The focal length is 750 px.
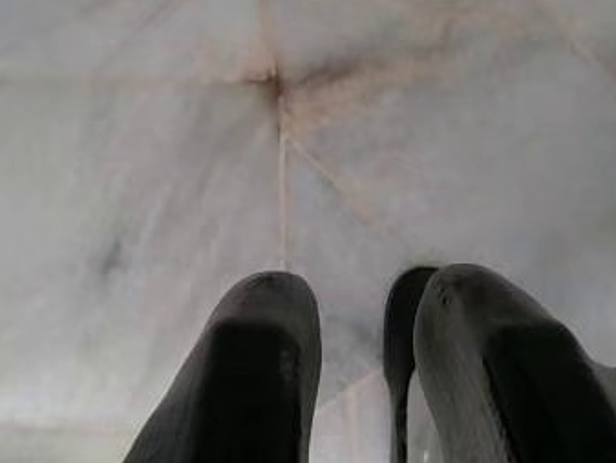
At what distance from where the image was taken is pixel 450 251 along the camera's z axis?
66.6cm

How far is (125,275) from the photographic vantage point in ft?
2.27

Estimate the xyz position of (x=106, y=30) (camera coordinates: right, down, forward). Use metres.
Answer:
(-0.186, -0.185, 0.700)

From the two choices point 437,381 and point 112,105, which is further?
point 112,105

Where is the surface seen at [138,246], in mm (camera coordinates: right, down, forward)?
(-155, 14, 690)

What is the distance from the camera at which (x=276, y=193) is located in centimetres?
68.0

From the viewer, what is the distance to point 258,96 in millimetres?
685

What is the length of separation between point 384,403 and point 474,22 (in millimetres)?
348

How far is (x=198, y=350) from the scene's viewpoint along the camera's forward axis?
3.29 inches

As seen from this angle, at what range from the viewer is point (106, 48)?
70.0 cm

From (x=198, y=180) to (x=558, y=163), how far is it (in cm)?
32.1

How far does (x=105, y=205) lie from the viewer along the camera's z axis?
69.5 cm

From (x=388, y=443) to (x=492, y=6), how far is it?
0.40m

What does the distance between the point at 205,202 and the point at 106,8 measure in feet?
0.67

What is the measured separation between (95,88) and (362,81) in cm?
24.6

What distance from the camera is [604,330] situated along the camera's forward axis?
65.3 cm

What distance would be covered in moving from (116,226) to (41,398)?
0.572 ft

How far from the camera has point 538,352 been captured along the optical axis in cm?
7.0

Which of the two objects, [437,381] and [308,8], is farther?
[308,8]

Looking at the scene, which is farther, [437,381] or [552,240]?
[552,240]

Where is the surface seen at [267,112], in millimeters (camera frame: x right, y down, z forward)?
(-36, -107, 683)
